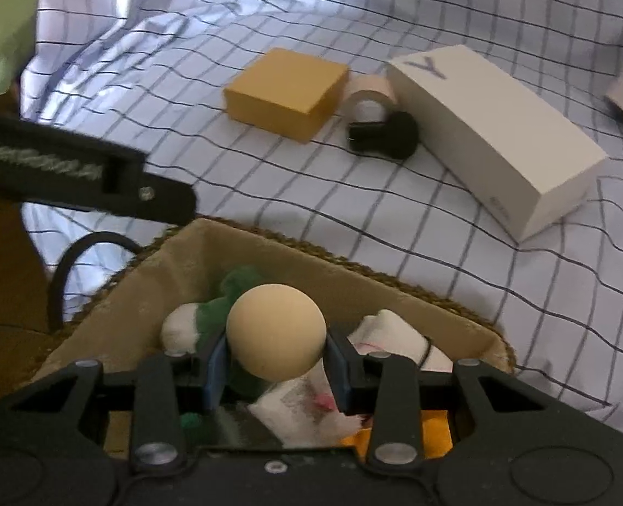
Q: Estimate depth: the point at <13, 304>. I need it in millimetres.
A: About 972 mm.
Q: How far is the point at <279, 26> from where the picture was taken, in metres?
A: About 0.450 m.
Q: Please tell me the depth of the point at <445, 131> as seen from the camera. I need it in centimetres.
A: About 28.1 cm.
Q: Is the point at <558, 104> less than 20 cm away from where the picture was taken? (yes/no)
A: No.
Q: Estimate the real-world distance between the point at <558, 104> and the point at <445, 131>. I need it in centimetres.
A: About 18.7 cm.
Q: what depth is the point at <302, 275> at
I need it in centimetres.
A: About 25.5 cm.
